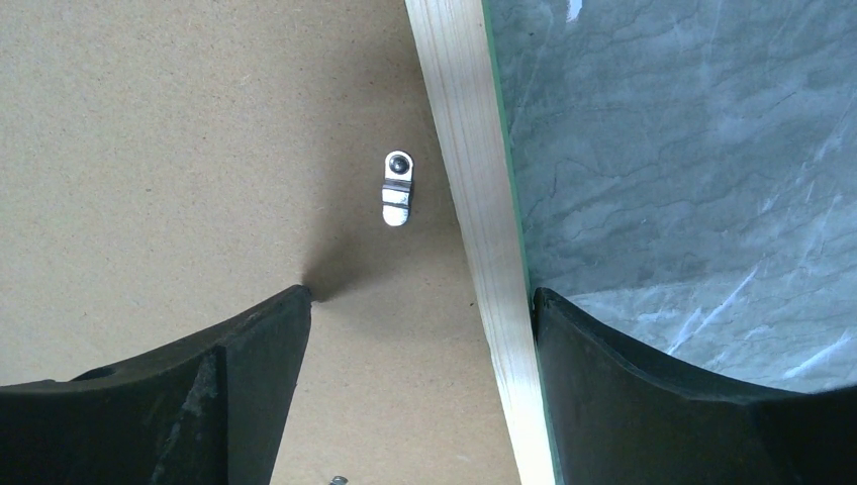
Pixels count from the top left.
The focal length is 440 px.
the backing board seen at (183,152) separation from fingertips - 0.09 meters
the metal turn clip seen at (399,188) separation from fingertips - 0.04 meters
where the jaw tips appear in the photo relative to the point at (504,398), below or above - above
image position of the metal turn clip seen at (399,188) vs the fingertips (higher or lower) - higher
